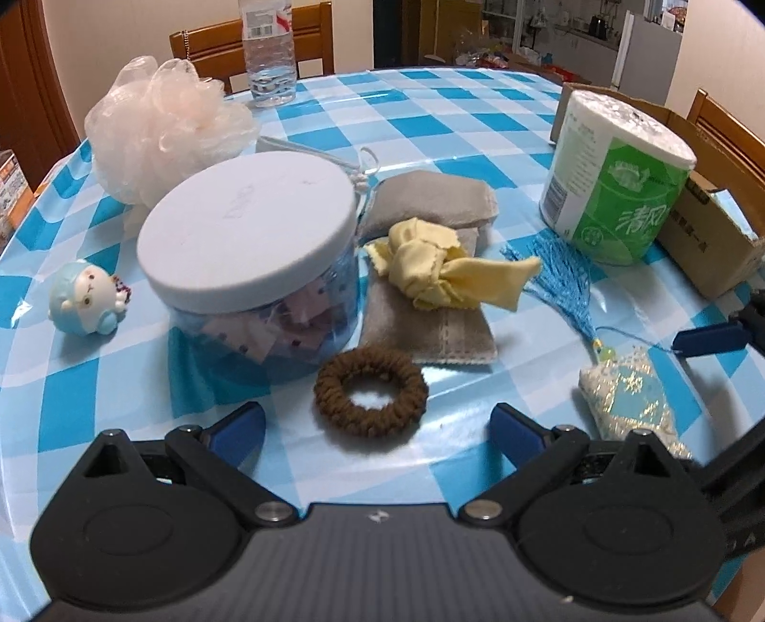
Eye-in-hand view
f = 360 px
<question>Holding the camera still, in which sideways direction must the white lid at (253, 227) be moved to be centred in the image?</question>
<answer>right</answer>
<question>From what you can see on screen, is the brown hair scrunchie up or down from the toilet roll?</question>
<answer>down</answer>
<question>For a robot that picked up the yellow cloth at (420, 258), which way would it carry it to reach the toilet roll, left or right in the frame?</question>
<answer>right</answer>
